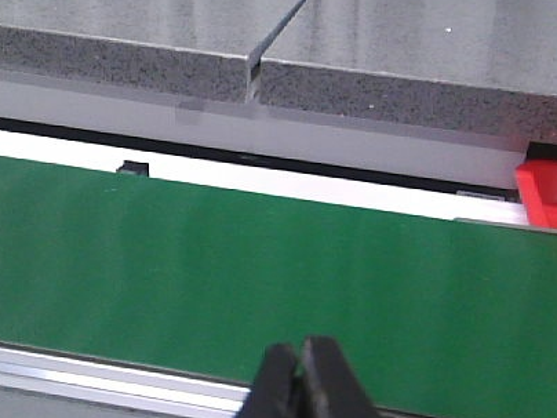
nearer of the point at (175, 91) and the point at (252, 280): the point at (252, 280)
camera-nearest of the point at (97, 253) and the point at (258, 346): the point at (258, 346)
less depth (the point at (217, 196) vs the point at (513, 115)): the point at (217, 196)
depth to the point at (55, 39): 21 inches
